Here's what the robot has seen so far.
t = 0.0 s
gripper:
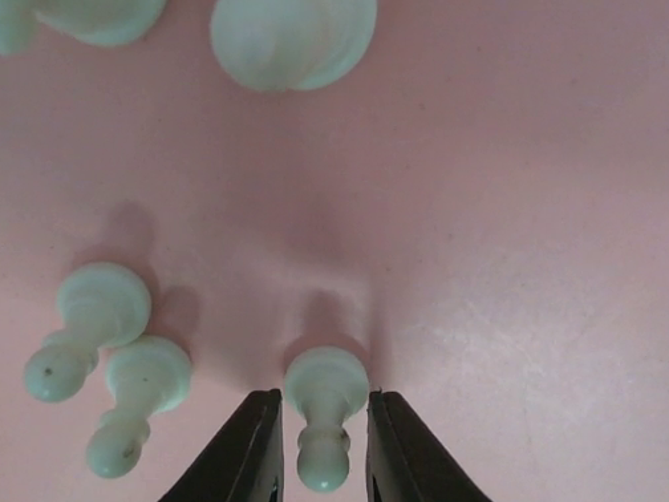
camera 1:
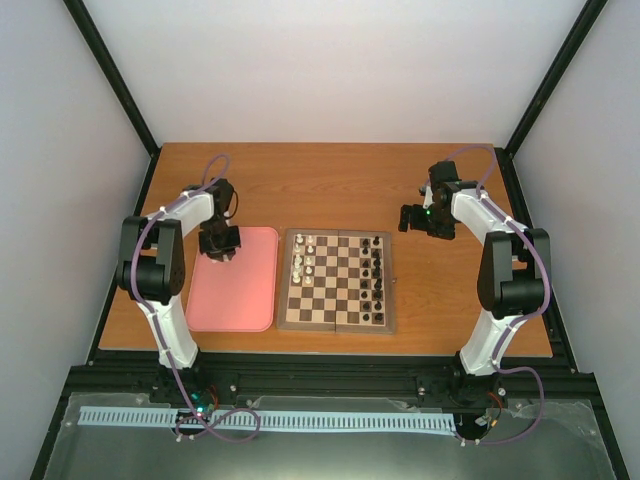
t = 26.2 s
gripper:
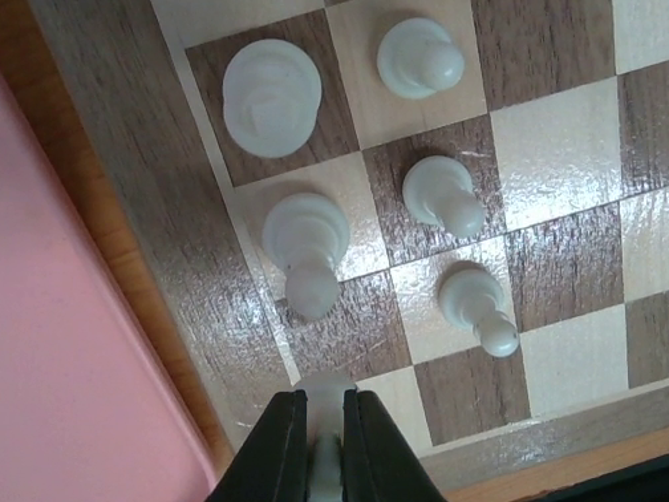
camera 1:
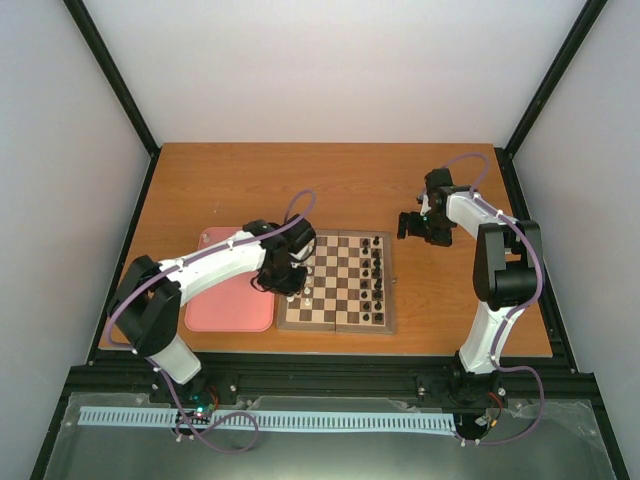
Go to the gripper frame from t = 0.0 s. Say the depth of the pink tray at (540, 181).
The distance between the camera and the pink tray at (540, 181) comes out to 0.081 m.
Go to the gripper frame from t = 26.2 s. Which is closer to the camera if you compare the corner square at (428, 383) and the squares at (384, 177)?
For the corner square at (428, 383) versus the squares at (384, 177), closer to the camera is the squares.
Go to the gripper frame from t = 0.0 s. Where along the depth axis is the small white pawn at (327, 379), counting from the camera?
The small white pawn at (327, 379) is at a depth of 0.094 m.
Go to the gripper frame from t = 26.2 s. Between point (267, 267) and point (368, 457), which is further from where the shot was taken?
As for point (368, 457) and point (267, 267), the farther away is point (267, 267).
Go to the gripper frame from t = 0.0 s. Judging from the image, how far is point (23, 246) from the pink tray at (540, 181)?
The vector from point (23, 246) to the pink tray at (540, 181) has a length of 0.087 m.
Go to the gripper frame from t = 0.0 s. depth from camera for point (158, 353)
In camera coordinates, point (158, 353) has a depth of 0.093 m.
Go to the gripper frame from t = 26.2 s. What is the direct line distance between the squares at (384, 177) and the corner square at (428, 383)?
From the squares at (384, 177) to the corner square at (428, 383) it is 0.061 m.
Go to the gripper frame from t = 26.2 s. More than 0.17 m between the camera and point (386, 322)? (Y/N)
N.
